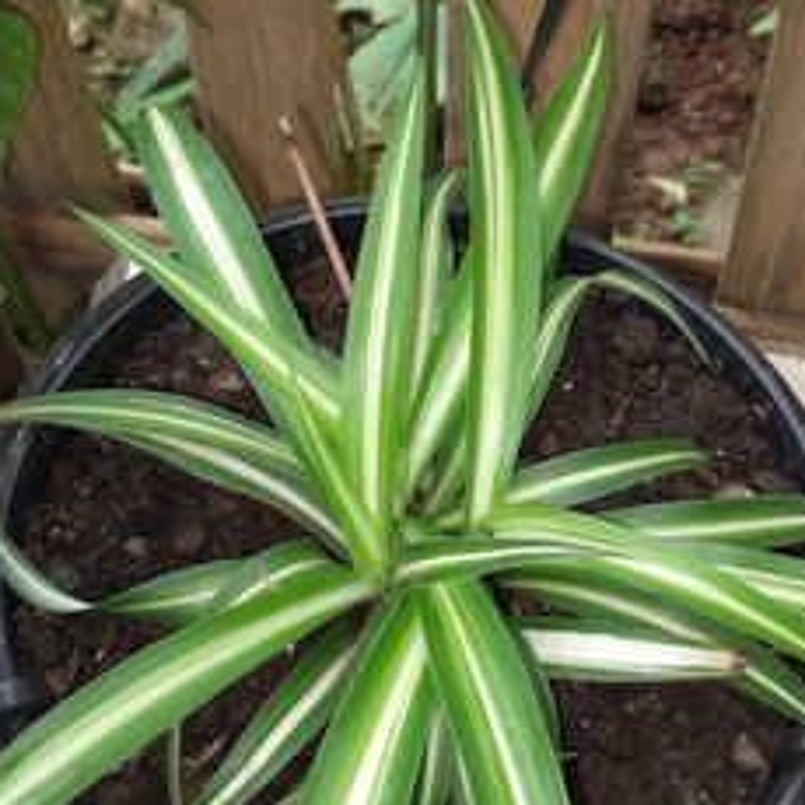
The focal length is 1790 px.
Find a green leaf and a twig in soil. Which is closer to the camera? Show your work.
Green leaf: pixel (386, 316), depth ~ 45.3 cm
Twig in soil: pixel (316, 204), depth ~ 51.0 cm
Depths: 45.3 < 51.0
Answer: green leaf
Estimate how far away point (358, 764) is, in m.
0.424
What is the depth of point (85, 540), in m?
0.533
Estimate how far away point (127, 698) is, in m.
0.427
